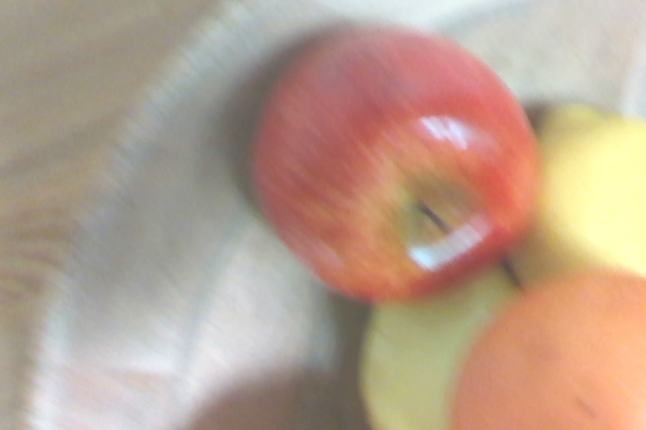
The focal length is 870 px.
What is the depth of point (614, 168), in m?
0.244
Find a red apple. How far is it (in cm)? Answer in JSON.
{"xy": [397, 166], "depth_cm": 21.3}
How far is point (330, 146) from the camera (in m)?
0.214
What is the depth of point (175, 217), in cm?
24.9
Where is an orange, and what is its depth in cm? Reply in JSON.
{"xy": [612, 420], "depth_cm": 19.0}
